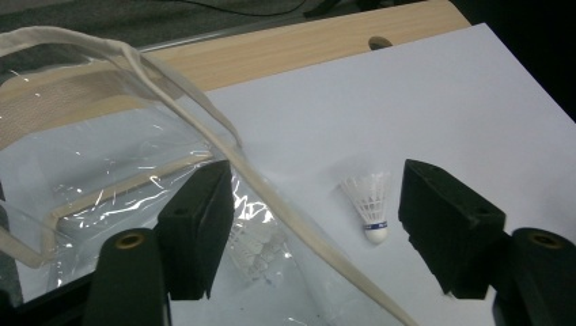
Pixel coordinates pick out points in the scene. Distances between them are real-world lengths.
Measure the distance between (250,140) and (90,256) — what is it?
20.5 cm

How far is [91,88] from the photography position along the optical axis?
225 mm

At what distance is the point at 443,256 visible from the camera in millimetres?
78

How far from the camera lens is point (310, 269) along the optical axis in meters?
0.32

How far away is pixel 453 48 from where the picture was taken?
531 millimetres

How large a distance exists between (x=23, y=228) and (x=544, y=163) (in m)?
0.66

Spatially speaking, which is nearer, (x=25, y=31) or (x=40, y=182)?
(x=25, y=31)

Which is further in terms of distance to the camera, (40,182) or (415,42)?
(415,42)

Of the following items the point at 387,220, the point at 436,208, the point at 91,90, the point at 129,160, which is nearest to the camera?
the point at 436,208

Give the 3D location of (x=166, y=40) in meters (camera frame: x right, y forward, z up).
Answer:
(-0.509, 1.222, 0.514)

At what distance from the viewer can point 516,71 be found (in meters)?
0.54

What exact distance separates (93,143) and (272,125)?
8.11 inches

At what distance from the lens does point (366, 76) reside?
1.490 feet

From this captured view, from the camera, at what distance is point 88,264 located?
0.28 m

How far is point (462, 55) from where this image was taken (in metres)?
0.53

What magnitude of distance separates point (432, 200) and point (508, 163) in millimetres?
469

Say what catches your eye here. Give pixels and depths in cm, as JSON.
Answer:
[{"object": "bag", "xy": [254, 247], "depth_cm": 31.6}, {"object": "handle strap", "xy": [204, 102], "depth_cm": 24.1}]

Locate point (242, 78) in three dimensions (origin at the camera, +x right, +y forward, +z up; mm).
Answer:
(-67, 428, 124)
